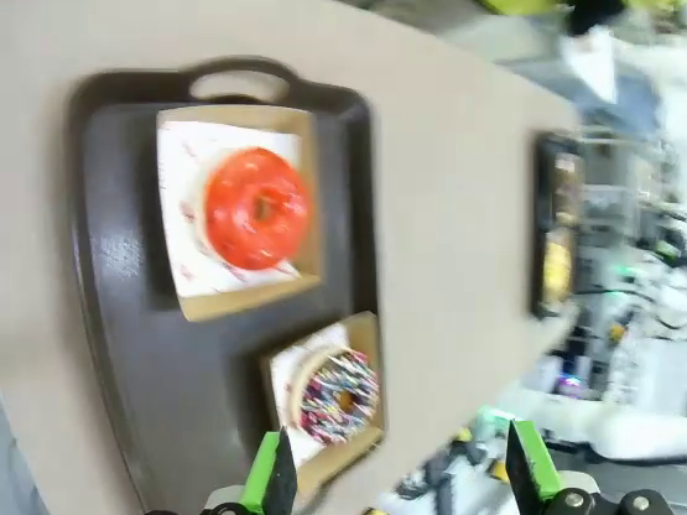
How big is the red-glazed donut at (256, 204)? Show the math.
Physical span ≈ 9.1 cm
Edges: (257, 147), (257, 269)
Span in pixels = 269 − 147 = 122 px
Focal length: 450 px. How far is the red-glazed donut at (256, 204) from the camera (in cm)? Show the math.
Depth = focal length × physical span ÷ span in pixels = 450 × 9.1 ÷ 122 = 33.6 cm
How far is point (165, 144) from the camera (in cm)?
27.6
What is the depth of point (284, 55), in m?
0.353
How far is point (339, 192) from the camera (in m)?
0.429
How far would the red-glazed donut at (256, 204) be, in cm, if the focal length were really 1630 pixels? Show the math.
Depth = focal length × physical span ÷ span in pixels = 1630 × 9.1 ÷ 122 = 121.6 cm
